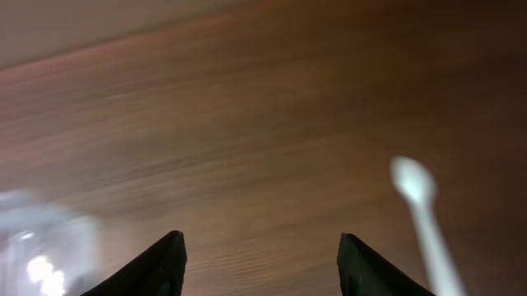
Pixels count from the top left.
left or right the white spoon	right
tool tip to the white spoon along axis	7.7 inches
